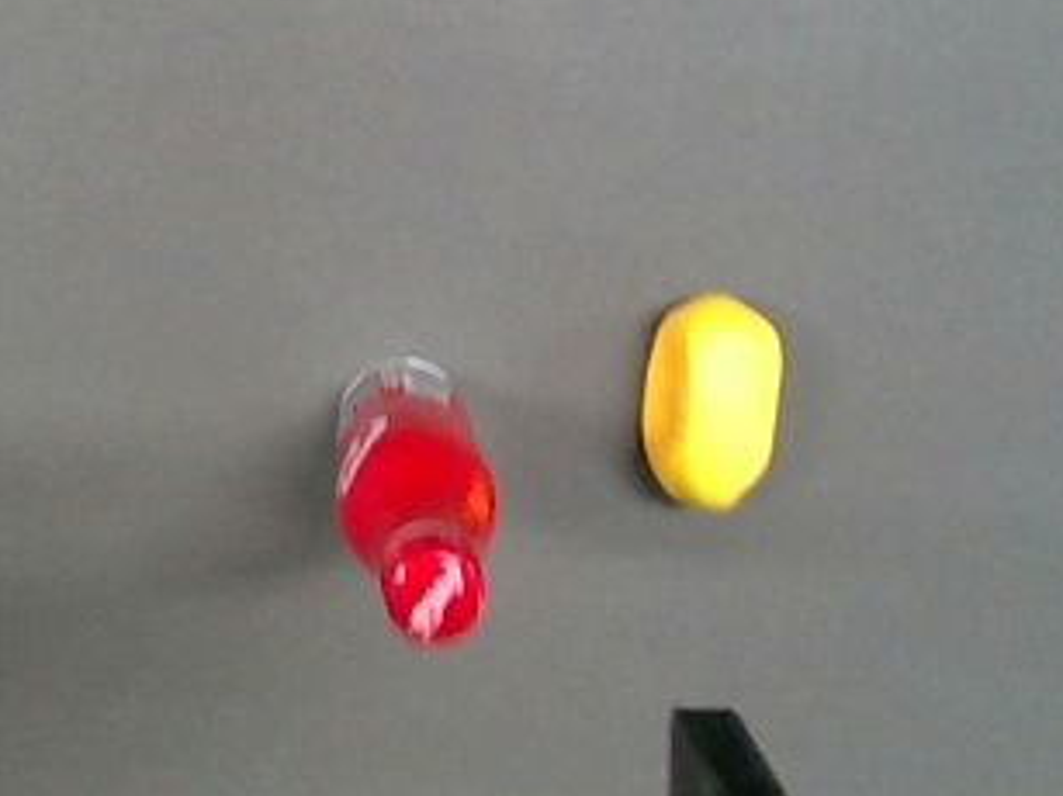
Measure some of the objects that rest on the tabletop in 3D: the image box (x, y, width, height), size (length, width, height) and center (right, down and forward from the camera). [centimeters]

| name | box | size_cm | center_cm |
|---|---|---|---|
| red bottle | [336, 356, 163, 288] | [4.6, 4.1, 19.1] | [-4.3, 1.8, 45.2] |
| yellow object | [641, 294, 142, 218] | [8.0, 4.9, 3.6] | [6.7, -0.2, 54.7] |

